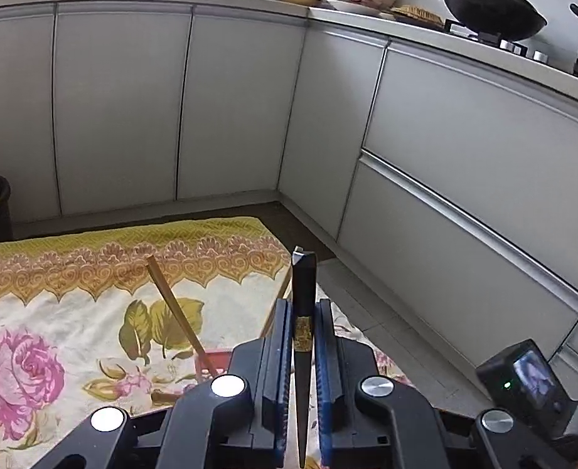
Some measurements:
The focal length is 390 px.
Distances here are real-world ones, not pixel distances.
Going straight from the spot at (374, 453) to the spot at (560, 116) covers 29.8 in.
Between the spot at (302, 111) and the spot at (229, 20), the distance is 15.9 in.
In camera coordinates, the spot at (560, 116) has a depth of 22.7 in.
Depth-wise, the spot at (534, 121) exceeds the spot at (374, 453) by 22.0 in.
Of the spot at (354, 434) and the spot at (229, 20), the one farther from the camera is the spot at (229, 20).
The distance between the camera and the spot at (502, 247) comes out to 29.3 in.
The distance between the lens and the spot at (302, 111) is 50.3 in.
